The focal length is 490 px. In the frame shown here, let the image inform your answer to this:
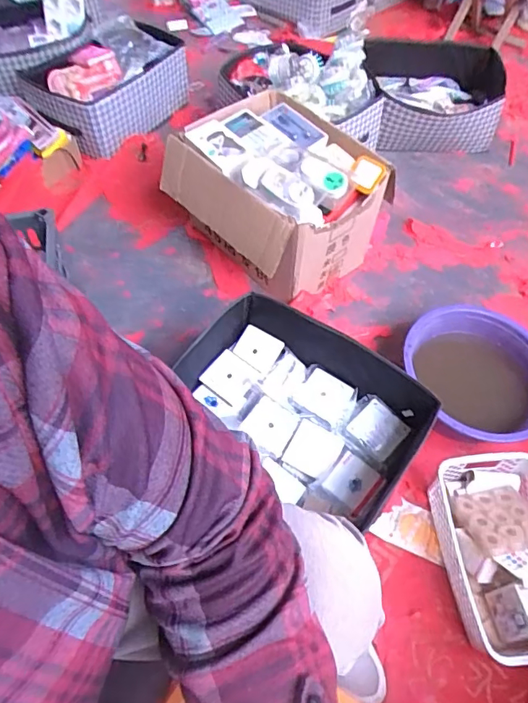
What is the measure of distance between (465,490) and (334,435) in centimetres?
24.6

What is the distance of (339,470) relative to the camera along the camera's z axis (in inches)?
33.36

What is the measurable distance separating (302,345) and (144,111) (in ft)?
3.447

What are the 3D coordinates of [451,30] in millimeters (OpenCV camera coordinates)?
(700, -1202, 1816)

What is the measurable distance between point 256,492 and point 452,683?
2.120 ft

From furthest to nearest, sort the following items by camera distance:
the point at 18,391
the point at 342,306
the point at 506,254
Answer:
the point at 506,254 → the point at 342,306 → the point at 18,391

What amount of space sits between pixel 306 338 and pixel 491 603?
1.709 feet

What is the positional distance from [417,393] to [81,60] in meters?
1.444

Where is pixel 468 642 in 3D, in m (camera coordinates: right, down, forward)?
(0.316, 0.450, 0.749)

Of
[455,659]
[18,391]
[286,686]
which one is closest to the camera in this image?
[18,391]

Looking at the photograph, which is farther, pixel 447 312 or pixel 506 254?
pixel 506 254

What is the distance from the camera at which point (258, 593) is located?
30.8 centimetres

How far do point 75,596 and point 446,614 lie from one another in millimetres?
723

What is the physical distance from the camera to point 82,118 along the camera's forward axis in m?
1.390

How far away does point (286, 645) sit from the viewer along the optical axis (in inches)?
11.91

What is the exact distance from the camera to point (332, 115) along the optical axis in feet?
4.331

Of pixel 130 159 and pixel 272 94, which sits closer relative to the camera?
pixel 272 94

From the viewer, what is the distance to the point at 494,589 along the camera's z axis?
755 millimetres

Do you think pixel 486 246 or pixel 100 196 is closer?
pixel 486 246

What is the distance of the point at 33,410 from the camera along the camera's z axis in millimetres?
190

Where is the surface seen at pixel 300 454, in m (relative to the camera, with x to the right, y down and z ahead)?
(0.066, 0.184, 0.864)

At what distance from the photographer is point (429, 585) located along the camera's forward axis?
807mm

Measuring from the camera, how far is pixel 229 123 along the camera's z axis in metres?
1.065
